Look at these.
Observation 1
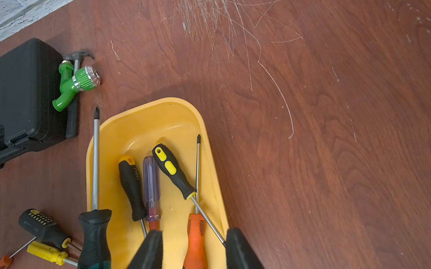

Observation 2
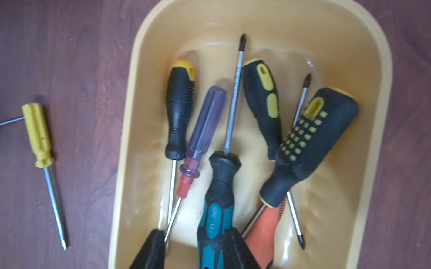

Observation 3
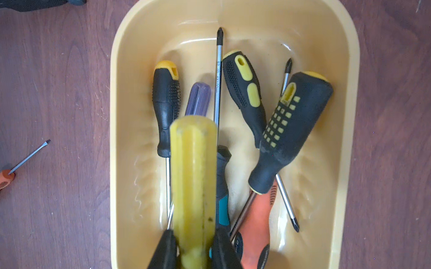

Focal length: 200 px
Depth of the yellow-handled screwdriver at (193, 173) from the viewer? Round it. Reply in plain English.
It's 7 cm away.

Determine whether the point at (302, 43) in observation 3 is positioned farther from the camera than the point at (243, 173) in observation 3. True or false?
false

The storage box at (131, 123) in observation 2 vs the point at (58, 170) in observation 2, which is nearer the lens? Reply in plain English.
The storage box at (131, 123) in observation 2 is closer to the camera.

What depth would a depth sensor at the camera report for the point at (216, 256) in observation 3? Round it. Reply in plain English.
About 7 cm.

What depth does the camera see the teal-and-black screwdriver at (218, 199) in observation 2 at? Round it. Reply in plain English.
18 cm, roughly.

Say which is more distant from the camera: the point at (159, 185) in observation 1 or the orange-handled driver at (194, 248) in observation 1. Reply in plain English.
The point at (159, 185) in observation 1 sits farther back.

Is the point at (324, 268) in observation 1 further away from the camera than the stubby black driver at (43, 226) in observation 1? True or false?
false

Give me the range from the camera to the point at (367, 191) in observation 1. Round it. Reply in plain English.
It's roughly 26 cm from the lens.

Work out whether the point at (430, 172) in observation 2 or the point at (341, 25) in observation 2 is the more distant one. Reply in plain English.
The point at (430, 172) in observation 2 is more distant.

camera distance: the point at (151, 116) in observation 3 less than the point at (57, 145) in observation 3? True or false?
true

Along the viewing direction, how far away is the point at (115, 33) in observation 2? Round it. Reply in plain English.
20 cm from the camera.

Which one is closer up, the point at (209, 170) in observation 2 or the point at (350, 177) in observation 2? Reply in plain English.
The point at (350, 177) in observation 2.

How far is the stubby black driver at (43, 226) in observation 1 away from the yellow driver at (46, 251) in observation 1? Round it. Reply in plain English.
I get 4 cm.

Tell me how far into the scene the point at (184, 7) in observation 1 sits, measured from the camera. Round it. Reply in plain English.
It's 37 cm away.

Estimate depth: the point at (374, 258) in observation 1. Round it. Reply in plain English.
24 cm or so.

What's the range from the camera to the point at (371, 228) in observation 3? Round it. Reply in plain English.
That's 21 cm.

